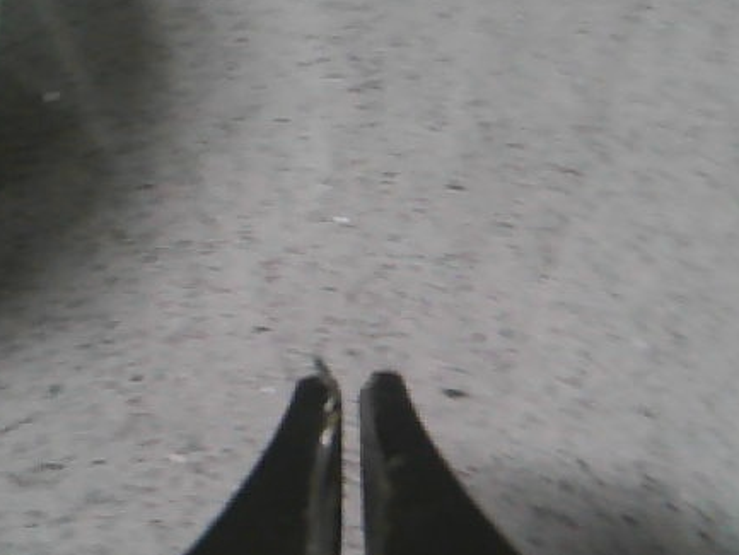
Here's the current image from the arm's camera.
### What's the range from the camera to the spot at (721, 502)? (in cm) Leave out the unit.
21.0

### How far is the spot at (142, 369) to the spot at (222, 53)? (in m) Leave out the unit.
0.116

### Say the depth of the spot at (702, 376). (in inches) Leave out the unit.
8.9

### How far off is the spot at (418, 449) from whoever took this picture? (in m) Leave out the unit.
0.092

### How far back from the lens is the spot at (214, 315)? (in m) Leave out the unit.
0.232

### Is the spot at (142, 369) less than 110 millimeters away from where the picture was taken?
no

